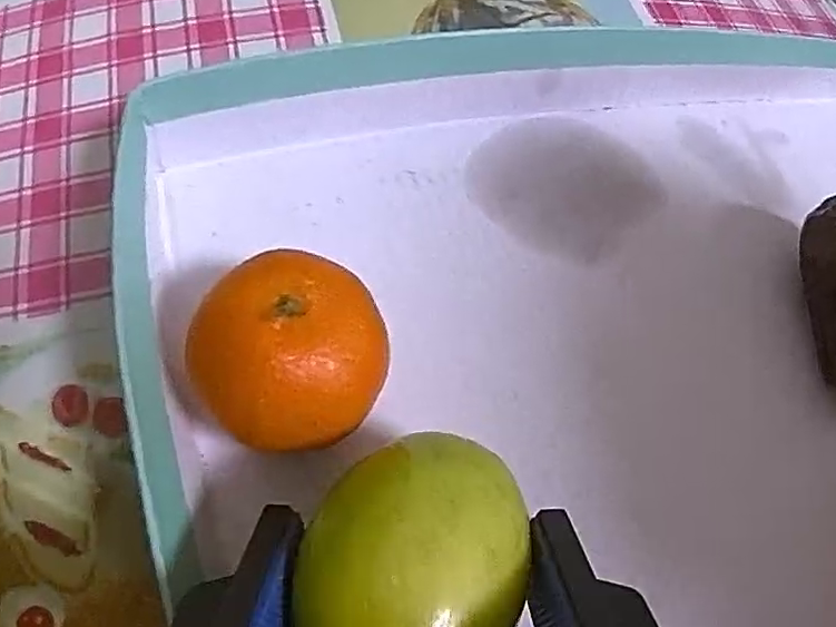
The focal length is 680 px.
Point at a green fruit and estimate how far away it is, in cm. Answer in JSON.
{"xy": [416, 547], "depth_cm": 9.5}
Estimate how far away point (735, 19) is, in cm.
23.0
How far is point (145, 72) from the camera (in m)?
0.18
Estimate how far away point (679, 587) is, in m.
0.14
